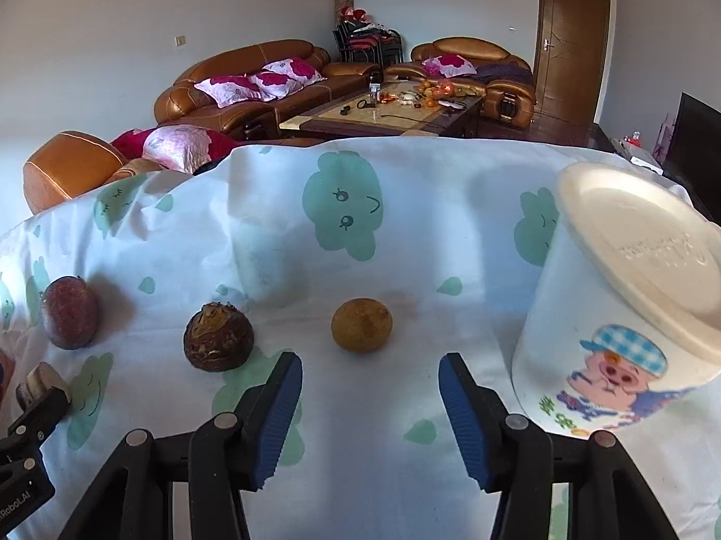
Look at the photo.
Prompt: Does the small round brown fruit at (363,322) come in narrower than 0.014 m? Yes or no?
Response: No.

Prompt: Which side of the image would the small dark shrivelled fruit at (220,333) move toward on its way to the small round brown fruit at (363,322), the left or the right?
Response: Right.

